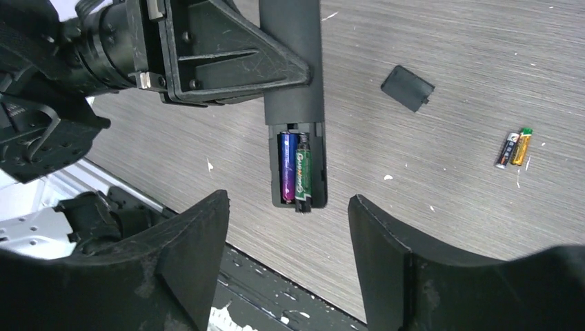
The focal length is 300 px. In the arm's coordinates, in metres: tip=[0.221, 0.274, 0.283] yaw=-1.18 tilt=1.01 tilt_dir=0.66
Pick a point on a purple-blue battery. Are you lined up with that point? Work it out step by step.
Purple-blue battery: at (288, 162)
Where the gripper would land if lowered vertically: (316, 197)
Offset right in the image ≈ -0.016 m
Offset up in the image ≈ 0.023 m
Image right, in the arm's axes = (cos(yaw), sin(yaw)) = (cos(-1.18), sin(-1.18)) = (0.381, -0.925)
Image up, in the arm's axes = (-sin(yaw), cos(yaw)) = (0.925, 0.381)
Move = offset right * image right + offset up * image up = -0.016 * (0.381, -0.925) + 0.023 * (0.925, 0.381) = (0.015, 0.024) m
New position = tip + move = (0.221, 0.274) + (0.015, 0.024) = (0.236, 0.298) m
Length of the move = sqrt(0.015^2 + 0.024^2) = 0.028 m
Lined up (within 0.02 m)? 0.028 >= 0.02, so no
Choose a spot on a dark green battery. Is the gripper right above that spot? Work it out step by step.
Dark green battery: at (303, 173)
Where the gripper would land if lowered vertically: (316, 197)
Offset right in the image ≈ -0.006 m
Offset up in the image ≈ 0.015 m
Image right, in the arm's axes = (cos(yaw), sin(yaw)) = (cos(-1.18), sin(-1.18)) = (0.381, -0.925)
Image up, in the arm's axes = (-sin(yaw), cos(yaw)) = (0.925, 0.381)
Move = offset right * image right + offset up * image up = -0.006 * (0.381, -0.925) + 0.015 * (0.925, 0.381) = (0.012, 0.011) m
New position = tip + move = (0.221, 0.274) + (0.012, 0.011) = (0.233, 0.285) m
Length of the move = sqrt(0.012^2 + 0.011^2) = 0.016 m
Lined up (within 0.02 m)? 0.016 < 0.02, so yes
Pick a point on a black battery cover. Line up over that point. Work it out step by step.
Black battery cover: at (408, 87)
Where the gripper would land if lowered vertically: (316, 197)
Offset right in the image ≈ 0.052 m
Offset up in the image ≈ 0.136 m
Image right, in the arm's axes = (cos(yaw), sin(yaw)) = (cos(-1.18), sin(-1.18)) = (0.381, -0.925)
Image up, in the arm's axes = (-sin(yaw), cos(yaw)) = (0.925, 0.381)
Move = offset right * image right + offset up * image up = 0.052 * (0.381, -0.925) + 0.136 * (0.925, 0.381) = (0.146, 0.004) m
New position = tip + move = (0.221, 0.274) + (0.146, 0.004) = (0.367, 0.278) m
Length of the move = sqrt(0.146^2 + 0.004^2) = 0.146 m
Lined up before moving (within 0.02 m)? 0.146 >= 0.02, so no
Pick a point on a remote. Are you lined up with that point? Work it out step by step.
Remote: at (294, 105)
Where the gripper would land if lowered vertically: (316, 197)
Offset right in the image ≈ -0.009 m
Offset up in the image ≈ 0.057 m
Image right, in the arm's axes = (cos(yaw), sin(yaw)) = (cos(-1.18), sin(-1.18)) = (0.381, -0.925)
Image up, in the arm's axes = (-sin(yaw), cos(yaw)) = (0.925, 0.381)
Move = offset right * image right + offset up * image up = -0.009 * (0.381, -0.925) + 0.057 * (0.925, 0.381) = (0.049, 0.030) m
New position = tip + move = (0.221, 0.274) + (0.049, 0.030) = (0.270, 0.304) m
Length of the move = sqrt(0.049^2 + 0.030^2) = 0.057 m
Lined up (within 0.02 m)? 0.057 >= 0.02, so no
